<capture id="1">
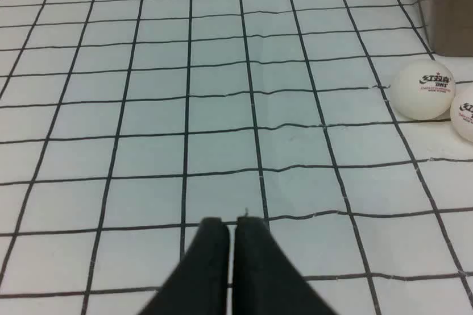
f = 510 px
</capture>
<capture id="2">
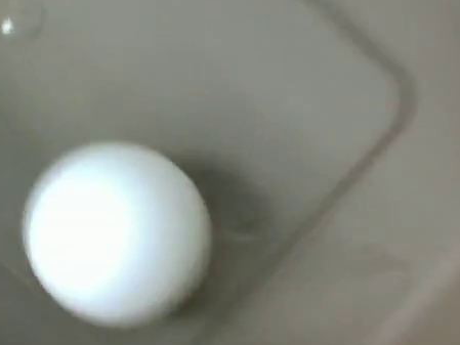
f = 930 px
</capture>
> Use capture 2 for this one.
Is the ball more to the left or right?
left
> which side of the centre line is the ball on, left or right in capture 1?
right
